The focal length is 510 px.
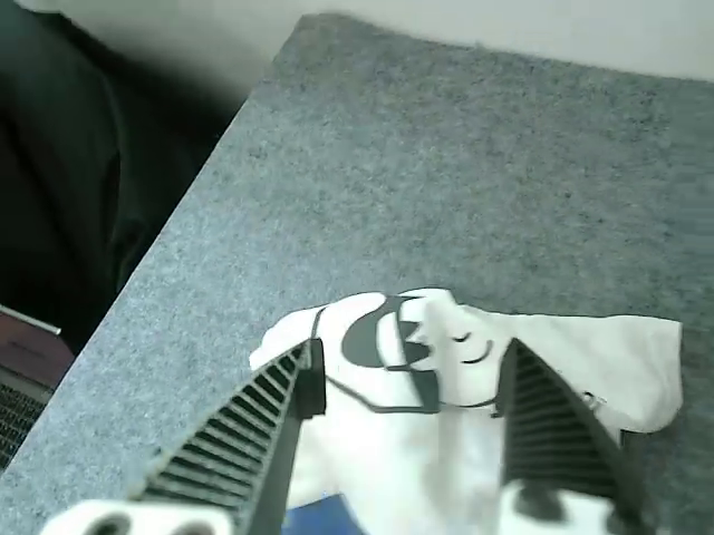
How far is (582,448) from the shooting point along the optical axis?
0.089 meters

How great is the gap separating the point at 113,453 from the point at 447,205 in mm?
304

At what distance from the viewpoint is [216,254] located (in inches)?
15.92

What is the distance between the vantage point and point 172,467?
87 millimetres

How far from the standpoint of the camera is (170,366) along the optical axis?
1.242 ft

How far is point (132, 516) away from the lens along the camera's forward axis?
7.3 cm

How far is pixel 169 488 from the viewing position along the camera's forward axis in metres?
0.083

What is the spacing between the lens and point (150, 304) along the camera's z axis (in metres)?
0.403

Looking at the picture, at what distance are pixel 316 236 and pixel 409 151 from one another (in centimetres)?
10.2

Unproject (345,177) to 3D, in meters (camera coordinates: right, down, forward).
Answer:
(-0.002, -0.068, 0.406)

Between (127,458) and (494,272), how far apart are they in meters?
0.291

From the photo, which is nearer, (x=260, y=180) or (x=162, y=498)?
(x=162, y=498)

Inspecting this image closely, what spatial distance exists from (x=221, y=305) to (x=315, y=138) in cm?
16.0

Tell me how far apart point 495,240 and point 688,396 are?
0.151 meters

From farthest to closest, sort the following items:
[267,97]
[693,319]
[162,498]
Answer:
[267,97] → [693,319] → [162,498]

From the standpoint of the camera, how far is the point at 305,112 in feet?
1.447

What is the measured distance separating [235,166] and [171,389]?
18.8cm

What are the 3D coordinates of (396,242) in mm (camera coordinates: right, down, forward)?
(37, -15, 381)

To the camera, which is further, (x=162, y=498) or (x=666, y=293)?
(x=666, y=293)

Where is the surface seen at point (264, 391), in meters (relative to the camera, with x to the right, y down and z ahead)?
(-0.018, 0.028, 0.110)

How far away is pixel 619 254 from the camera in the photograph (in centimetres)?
34.4

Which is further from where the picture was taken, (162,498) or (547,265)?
(547,265)

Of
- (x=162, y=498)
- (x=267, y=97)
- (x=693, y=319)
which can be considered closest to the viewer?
(x=162, y=498)
